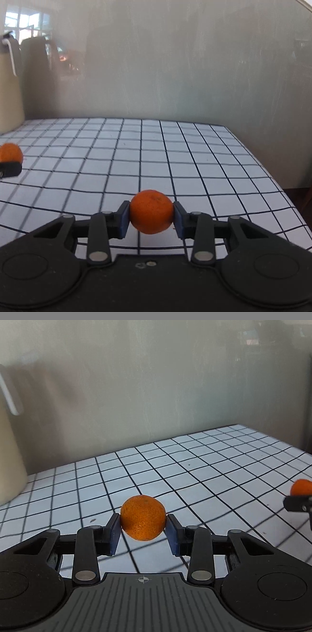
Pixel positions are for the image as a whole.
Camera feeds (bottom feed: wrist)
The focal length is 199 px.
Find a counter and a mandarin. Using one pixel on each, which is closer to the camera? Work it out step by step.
Counter: at (210, 468), depth: about 34.7 cm
Mandarin: at (143, 517), depth: about 14.1 cm
Compare the depths: 14.1 < 34.7
Closer: mandarin
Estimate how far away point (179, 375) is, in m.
0.46
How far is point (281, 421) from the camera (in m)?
0.66
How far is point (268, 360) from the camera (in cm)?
52.3
